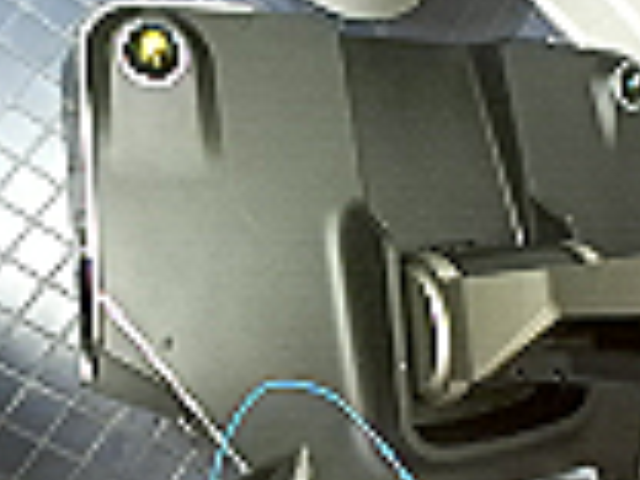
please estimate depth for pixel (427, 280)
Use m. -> 0.419 m.
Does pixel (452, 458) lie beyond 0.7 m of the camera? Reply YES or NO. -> NO.
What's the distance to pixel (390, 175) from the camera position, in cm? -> 54.5 cm.
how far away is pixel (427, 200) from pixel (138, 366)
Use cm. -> 30.7 cm.
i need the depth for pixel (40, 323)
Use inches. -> 26.6 in.
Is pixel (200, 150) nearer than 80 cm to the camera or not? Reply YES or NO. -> YES.
